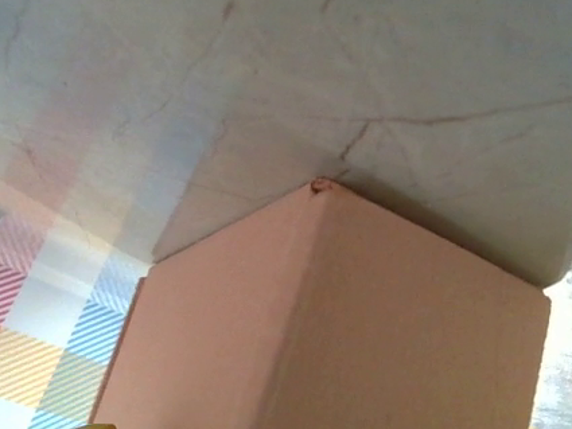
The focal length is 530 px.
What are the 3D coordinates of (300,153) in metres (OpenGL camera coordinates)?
(0.002, 0.007, -0.066)

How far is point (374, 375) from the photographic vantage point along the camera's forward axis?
6.3 centimetres

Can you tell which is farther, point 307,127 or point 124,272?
point 124,272

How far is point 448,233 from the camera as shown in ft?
0.236

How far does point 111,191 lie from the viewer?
0.117m

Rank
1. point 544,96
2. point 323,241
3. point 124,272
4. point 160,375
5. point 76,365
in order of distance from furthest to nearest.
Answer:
1. point 76,365
2. point 124,272
3. point 160,375
4. point 323,241
5. point 544,96

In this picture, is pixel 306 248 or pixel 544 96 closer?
pixel 544 96

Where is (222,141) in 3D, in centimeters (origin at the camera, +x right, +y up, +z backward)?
(-0.8, 1.0, -7.1)

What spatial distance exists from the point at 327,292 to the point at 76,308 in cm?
74.5

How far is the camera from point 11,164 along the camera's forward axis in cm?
12.8

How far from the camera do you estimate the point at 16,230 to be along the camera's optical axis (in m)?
0.251

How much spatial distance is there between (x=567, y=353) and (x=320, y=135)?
80mm

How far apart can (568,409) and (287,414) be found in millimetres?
149

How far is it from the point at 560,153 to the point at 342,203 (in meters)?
0.024

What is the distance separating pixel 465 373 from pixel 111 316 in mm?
749

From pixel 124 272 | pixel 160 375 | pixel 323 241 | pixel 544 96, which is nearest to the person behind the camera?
pixel 544 96

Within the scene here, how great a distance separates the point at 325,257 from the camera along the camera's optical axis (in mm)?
62

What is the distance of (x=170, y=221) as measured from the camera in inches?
4.84

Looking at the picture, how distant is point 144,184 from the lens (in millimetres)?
103

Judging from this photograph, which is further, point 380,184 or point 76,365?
point 76,365

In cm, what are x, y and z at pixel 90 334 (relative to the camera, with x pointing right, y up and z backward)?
(-27.7, -17.0, -73.7)

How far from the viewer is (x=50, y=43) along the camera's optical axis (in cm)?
6.3

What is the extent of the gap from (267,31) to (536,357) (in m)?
0.058
